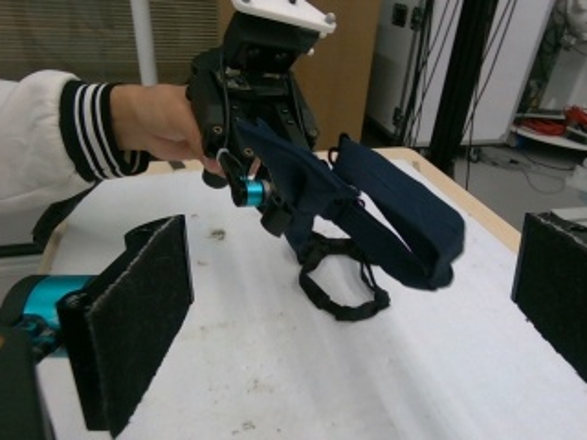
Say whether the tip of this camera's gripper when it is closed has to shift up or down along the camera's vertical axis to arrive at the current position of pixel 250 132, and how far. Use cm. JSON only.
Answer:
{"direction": "up", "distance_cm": 4.2}

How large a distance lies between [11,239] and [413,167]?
142.4 cm

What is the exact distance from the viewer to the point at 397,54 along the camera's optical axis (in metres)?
2.192

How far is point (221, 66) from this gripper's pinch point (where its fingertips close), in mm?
186

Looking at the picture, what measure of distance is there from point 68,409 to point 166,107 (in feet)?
0.735

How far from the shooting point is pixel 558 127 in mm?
2551

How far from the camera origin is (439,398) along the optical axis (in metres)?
0.300

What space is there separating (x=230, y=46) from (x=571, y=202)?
236.4cm

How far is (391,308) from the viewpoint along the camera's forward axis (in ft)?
1.247

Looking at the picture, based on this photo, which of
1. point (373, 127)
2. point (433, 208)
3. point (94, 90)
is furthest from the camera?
point (373, 127)

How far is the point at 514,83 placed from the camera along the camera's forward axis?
89.45 inches

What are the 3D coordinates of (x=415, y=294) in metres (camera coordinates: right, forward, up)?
(0.124, 0.398, -0.075)

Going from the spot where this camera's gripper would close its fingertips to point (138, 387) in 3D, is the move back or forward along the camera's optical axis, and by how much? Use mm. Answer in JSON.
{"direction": "back", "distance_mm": 38}

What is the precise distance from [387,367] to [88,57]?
2878mm

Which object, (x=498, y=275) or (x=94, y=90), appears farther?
(x=498, y=275)

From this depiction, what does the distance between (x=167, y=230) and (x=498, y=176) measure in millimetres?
2535

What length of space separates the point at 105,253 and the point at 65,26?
8.671 feet

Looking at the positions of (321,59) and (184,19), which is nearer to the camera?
(321,59)

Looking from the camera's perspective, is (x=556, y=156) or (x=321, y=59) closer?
(x=321, y=59)

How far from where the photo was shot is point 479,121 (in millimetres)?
2331

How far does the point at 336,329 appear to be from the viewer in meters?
0.355

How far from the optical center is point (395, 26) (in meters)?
2.181

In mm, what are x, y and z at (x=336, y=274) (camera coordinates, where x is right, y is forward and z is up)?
(46, 421, -57)

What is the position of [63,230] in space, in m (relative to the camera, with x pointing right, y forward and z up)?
(-0.265, 0.469, -0.012)

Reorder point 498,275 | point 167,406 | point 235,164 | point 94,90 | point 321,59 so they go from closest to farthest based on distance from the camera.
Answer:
1. point 235,164
2. point 167,406
3. point 94,90
4. point 498,275
5. point 321,59

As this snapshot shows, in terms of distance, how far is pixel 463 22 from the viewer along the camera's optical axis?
1.247 meters

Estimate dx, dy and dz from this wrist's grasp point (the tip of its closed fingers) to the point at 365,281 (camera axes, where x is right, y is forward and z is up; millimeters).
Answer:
(61, 293, -56)
